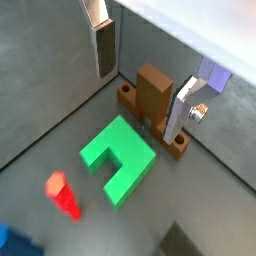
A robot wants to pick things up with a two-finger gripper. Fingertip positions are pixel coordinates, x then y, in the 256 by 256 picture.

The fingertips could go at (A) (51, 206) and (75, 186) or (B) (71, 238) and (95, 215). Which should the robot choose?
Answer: A

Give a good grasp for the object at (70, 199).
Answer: [[48, 212], [76, 180]]

